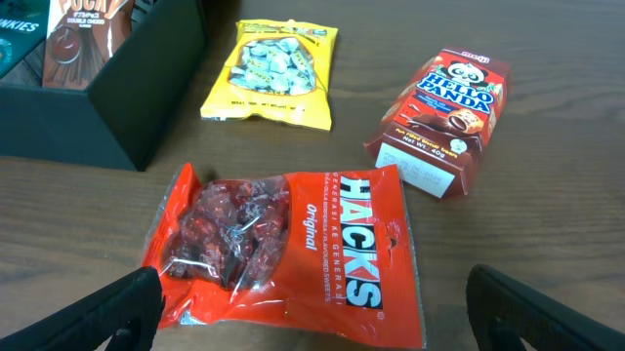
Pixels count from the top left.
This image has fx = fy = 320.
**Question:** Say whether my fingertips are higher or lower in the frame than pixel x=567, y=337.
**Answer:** higher

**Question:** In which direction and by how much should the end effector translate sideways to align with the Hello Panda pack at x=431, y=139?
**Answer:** 8 cm right

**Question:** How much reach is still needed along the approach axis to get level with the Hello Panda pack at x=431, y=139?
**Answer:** 14 cm

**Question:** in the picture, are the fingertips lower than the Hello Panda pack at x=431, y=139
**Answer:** yes

